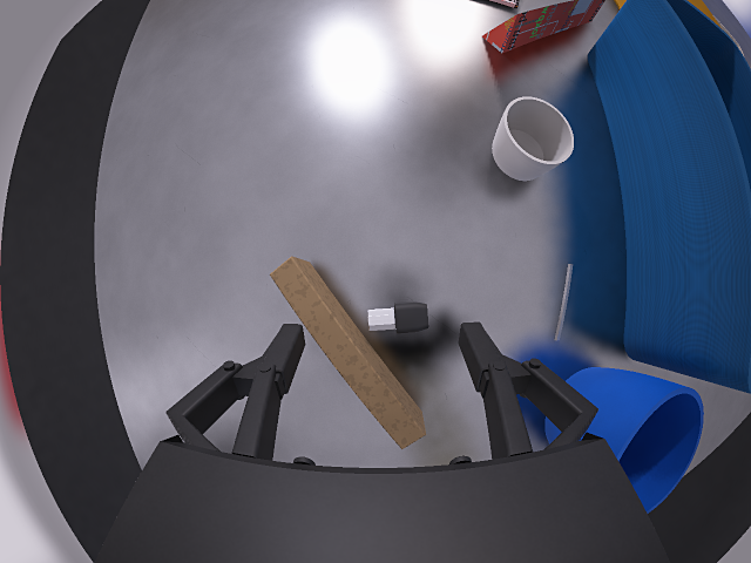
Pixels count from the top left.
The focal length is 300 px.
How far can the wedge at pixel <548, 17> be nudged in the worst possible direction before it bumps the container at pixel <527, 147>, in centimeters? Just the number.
7.5
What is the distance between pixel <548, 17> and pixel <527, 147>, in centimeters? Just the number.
13.0
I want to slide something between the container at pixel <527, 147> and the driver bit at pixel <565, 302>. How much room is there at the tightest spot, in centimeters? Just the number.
5.9
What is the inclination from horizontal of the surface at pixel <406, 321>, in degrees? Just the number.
1
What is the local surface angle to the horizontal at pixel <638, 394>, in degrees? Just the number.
89
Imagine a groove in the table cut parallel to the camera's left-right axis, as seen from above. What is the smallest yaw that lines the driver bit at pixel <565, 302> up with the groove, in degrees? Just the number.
78
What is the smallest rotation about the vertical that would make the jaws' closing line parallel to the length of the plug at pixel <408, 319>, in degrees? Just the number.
4
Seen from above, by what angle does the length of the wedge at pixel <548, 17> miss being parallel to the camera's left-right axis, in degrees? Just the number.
36
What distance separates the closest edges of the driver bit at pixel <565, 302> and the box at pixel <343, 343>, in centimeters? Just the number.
9.6
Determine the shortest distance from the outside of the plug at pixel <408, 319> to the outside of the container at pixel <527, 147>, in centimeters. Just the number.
9.8
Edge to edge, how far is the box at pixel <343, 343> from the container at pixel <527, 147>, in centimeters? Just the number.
13.1
